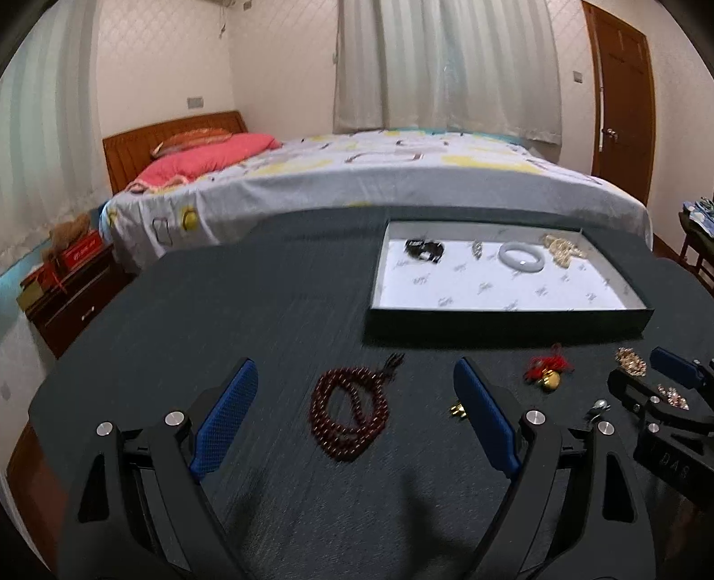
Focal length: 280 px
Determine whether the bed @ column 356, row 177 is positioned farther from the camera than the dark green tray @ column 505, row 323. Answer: Yes.
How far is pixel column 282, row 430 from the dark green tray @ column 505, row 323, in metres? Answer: Estimated: 0.196 metres.
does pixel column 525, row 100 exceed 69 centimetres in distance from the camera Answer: Yes.
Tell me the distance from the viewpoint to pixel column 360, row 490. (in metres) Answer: Its depth is about 0.137 metres.
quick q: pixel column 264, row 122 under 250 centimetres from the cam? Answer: Yes.
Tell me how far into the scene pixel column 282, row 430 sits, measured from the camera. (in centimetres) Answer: Roughly 17.6 centimetres from the viewpoint.
